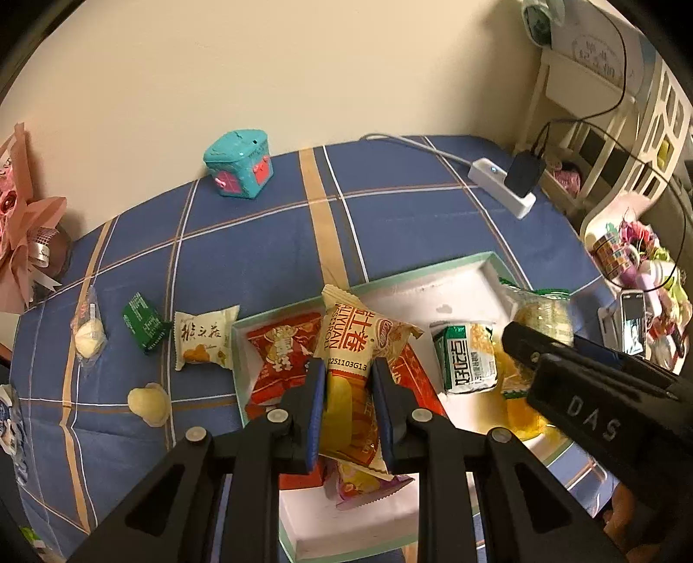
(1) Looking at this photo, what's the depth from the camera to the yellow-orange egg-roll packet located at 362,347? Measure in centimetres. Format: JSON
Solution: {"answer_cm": 12.4}
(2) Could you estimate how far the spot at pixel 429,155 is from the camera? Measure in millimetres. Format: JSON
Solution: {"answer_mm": 404}
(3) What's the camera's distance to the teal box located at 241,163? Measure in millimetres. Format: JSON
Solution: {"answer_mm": 300}
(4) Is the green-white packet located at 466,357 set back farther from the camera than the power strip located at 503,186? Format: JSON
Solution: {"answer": false}
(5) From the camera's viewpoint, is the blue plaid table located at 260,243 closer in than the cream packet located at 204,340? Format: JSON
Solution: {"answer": false}
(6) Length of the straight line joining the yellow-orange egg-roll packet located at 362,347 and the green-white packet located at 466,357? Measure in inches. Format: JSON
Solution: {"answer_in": 5.3}
